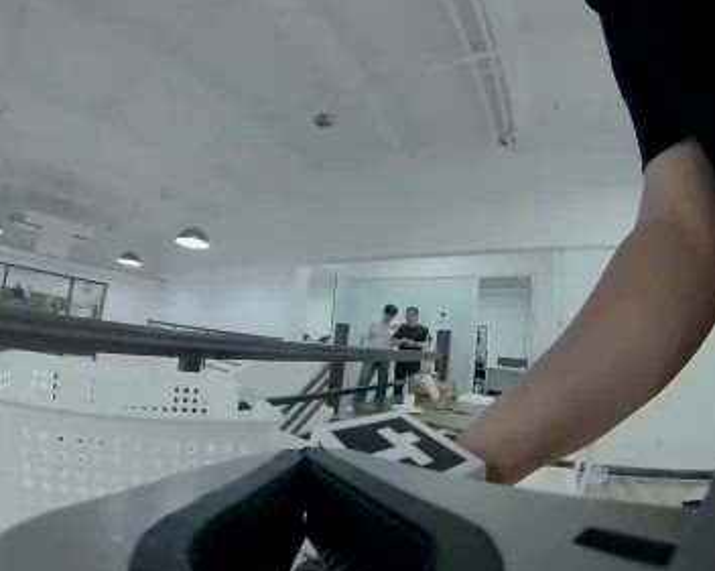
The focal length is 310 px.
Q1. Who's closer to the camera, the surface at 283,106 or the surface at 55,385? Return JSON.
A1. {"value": "surface at 55,385"}

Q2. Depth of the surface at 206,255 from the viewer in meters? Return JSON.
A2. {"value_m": 5.52}

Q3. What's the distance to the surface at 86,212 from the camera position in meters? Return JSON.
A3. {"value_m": 4.89}

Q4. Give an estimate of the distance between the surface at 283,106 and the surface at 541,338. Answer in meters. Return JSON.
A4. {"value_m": 4.80}

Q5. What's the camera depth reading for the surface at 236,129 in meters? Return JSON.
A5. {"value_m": 3.48}

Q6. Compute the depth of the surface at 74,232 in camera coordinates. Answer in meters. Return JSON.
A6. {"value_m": 4.13}

